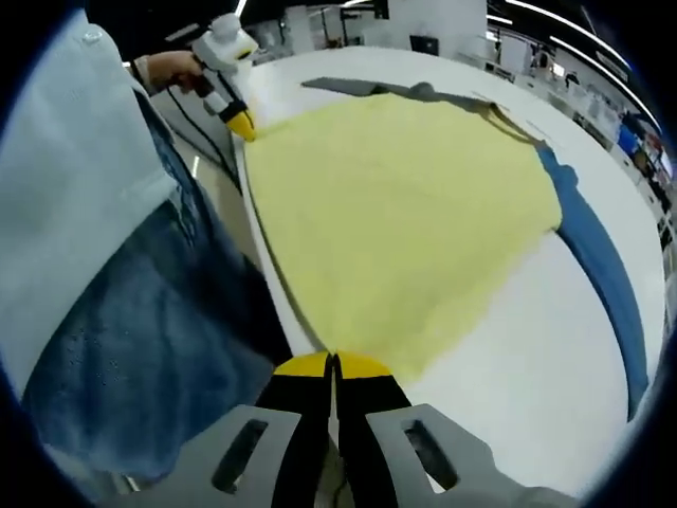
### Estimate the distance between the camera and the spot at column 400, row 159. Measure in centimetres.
20.7cm.

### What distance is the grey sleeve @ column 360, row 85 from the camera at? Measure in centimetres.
40.0cm.

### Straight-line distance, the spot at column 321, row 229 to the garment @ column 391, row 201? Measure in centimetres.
6.2cm.

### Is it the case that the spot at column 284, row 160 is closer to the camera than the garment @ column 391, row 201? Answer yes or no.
No.

